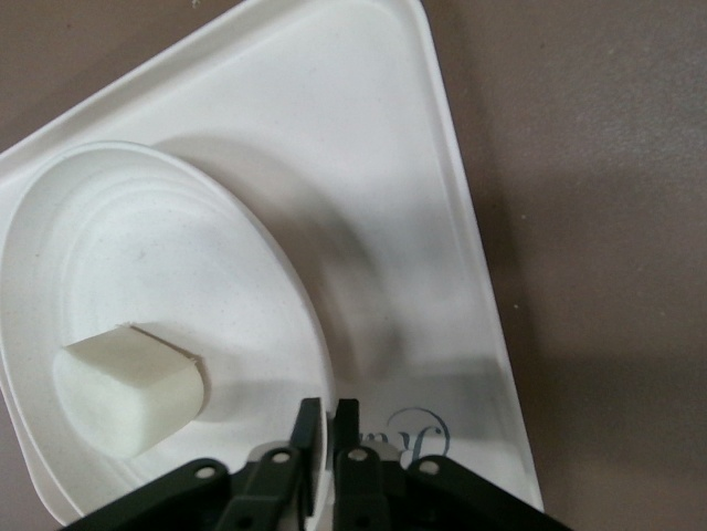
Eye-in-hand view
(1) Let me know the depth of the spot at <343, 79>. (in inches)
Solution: Looks like 5.8 inches.
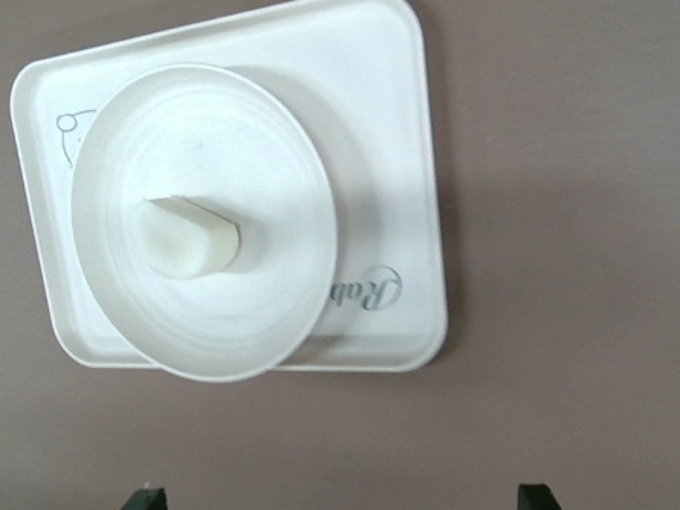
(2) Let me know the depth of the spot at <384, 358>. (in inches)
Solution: Looks like 14.3 inches.
